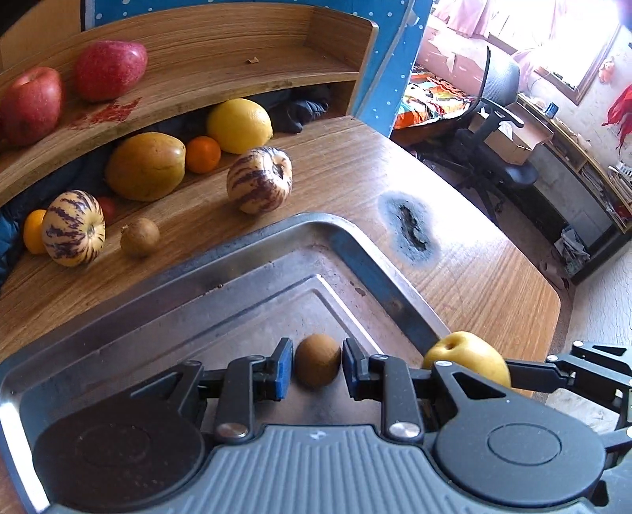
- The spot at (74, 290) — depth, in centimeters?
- 15.5 cm.
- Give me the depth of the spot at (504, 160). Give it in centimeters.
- 116.3 cm.
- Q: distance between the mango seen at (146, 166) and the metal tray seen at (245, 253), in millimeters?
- 103 mm.
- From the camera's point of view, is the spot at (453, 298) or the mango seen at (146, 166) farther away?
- The spot at (453, 298).
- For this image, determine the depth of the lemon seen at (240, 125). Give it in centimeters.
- 22.7 cm.
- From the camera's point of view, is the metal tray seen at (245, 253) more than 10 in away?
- No.
